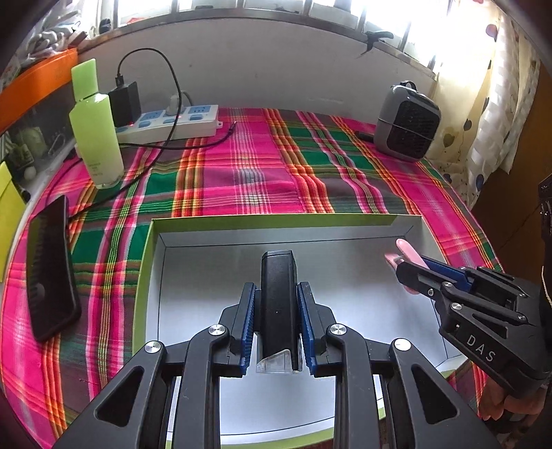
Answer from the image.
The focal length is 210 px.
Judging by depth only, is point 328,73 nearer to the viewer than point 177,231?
no
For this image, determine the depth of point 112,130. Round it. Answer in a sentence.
That's 16 centimeters.
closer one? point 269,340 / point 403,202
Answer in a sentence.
The nearer one is point 269,340.
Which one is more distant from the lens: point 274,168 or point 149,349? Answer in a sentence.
Point 274,168 is the more distant one.
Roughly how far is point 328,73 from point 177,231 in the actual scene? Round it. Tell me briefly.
Close to 49 centimeters.
